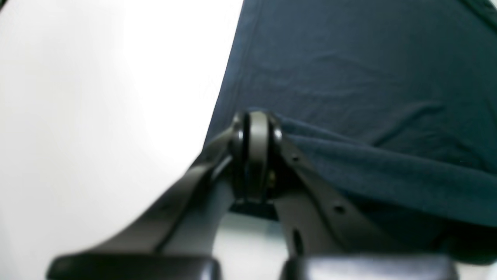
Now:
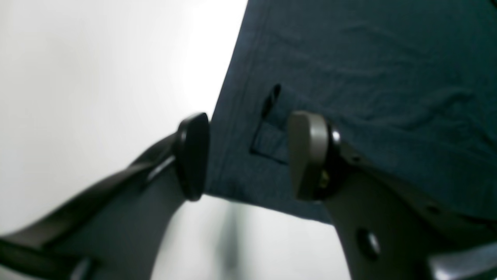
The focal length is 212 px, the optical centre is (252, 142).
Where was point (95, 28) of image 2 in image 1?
[108, 64]
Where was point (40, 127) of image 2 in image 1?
[61, 151]
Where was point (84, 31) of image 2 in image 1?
[98, 68]
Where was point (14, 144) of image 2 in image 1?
[39, 165]
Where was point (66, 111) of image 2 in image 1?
[83, 136]
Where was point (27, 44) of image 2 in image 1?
[50, 81]
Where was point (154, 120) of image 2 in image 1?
[158, 141]
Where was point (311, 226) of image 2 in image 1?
hidden
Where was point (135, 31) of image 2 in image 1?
[142, 66]
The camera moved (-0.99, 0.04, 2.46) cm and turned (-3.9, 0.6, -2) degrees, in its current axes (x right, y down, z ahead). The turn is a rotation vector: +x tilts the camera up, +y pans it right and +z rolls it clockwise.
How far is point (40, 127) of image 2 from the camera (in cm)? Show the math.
Match in image 1: (61, 151)
Lens distortion: small
With the camera's turn undone = (61, 151) rotated by (3.9, -0.6, 2) degrees = (57, 130)
Shift in x = 57 − 40 = 17 px
Pixels from centre = 57 − 252 = -195 px
Depth = (focal length × move right − pixels from centre × move ahead) ÷ shift = (212 × (-0.99) − (-195) × 2.46) ÷ 17 = (-209.88 − (-479.7)) ÷ 17 = 269.82 ÷ 17 = 15.9 cm
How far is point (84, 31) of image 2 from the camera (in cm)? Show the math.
Match in image 1: (98, 68)
Lens distortion: small
With the camera's turn undone = (98, 68) rotated by (3.9, -0.6, 2) degrees = (93, 45)
Shift in y = 45 − 31 = 14 px
Pixels from centre = 45 − 142 = -97 px
Depth = (focal length × move down − pixels from centre × move ahead) ÷ shift = (212 × 0.04 − (-97) × 2.46) ÷ 14 = (8.48 − (-238.62)) ÷ 14 = 247.1 ÷ 14 = 17.6 cm
